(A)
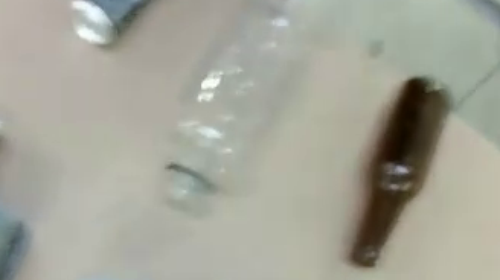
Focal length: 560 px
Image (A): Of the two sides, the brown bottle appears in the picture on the right.
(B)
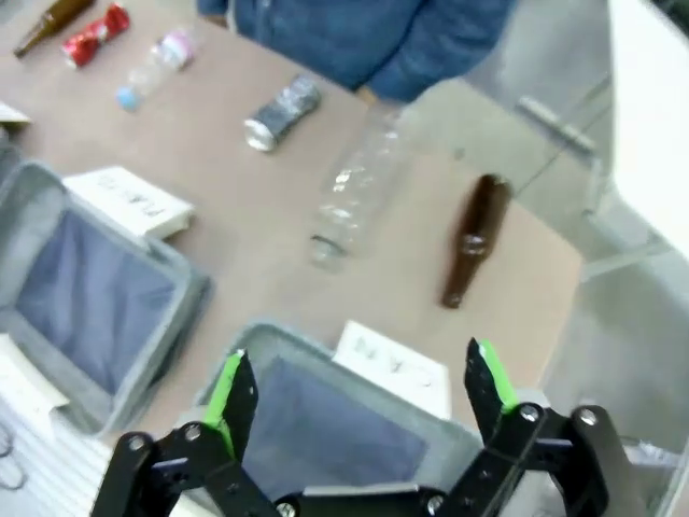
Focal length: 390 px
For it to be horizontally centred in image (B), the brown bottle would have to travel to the left.
